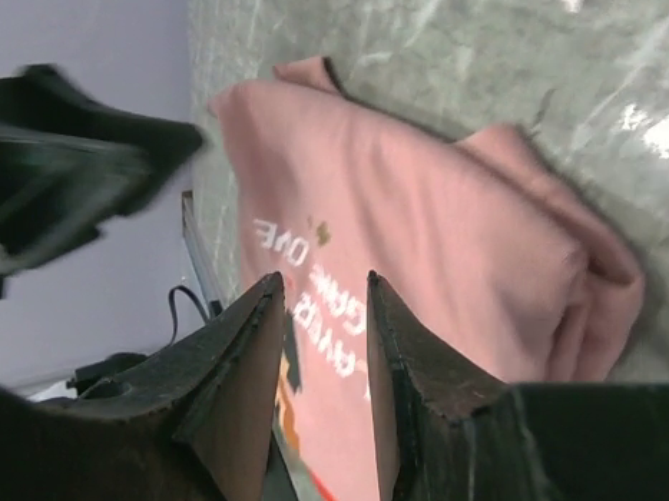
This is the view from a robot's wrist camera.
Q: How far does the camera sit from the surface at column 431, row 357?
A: About 91 mm
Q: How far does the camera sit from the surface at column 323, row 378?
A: About 244 mm
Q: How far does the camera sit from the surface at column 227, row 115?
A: About 288 mm
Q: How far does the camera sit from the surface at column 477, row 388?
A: About 74 mm
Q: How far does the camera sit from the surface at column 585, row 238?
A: About 139 mm
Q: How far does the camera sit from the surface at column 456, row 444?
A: About 44 mm
